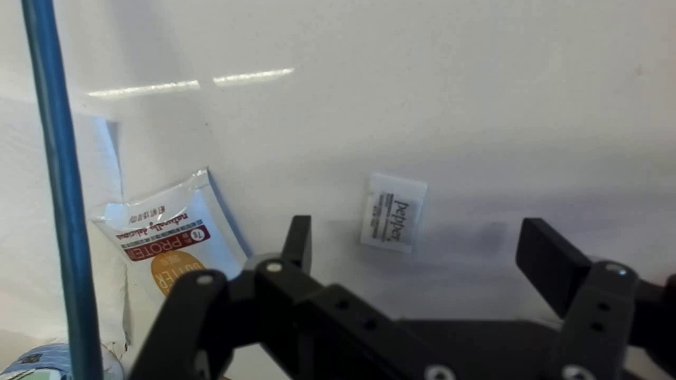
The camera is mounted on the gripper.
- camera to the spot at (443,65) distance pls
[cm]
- 15.1 centimeters
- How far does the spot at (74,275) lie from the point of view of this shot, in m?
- 0.126 meters
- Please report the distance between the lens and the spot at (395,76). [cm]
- 15.5 centimeters
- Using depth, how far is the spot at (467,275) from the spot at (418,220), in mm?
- 40 millimeters
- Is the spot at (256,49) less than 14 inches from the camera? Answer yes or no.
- yes
